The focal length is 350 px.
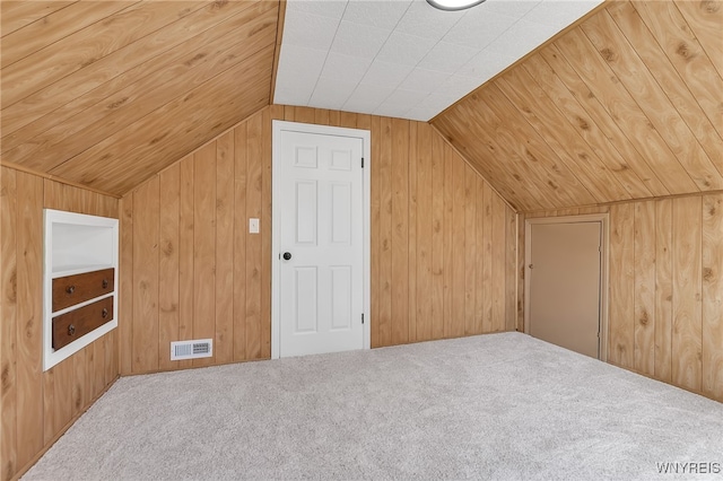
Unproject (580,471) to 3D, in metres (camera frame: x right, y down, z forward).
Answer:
(0.91, 0.96, 1.45)

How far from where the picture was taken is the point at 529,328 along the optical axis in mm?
3590

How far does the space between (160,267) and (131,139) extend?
3.42 feet

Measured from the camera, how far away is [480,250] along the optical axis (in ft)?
11.7

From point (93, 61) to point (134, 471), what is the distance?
1.61 metres

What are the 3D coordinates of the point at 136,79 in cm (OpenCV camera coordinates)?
(-96, -68, 148)

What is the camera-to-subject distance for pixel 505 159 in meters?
3.13

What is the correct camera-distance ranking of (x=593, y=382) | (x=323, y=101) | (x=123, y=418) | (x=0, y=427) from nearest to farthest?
(x=0, y=427) < (x=123, y=418) < (x=593, y=382) < (x=323, y=101)

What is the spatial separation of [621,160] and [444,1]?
5.42 feet

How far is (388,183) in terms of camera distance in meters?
3.21

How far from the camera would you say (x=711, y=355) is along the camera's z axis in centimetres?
213

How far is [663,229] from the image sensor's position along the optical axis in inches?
95.4

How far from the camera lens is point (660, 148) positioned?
2107 mm

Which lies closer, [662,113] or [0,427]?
[0,427]

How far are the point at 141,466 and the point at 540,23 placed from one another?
286 centimetres

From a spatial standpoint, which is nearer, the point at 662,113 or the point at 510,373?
the point at 662,113

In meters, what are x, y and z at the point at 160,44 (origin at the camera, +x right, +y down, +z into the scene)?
(-0.80, -0.78, 1.39)

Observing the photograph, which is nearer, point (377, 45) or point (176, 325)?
point (377, 45)

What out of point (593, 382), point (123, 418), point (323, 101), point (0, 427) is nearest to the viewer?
point (0, 427)

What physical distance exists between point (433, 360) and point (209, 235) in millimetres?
2014

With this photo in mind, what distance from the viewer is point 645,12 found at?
160cm

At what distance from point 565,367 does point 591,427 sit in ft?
3.02

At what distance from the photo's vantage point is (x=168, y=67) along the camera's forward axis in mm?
1565
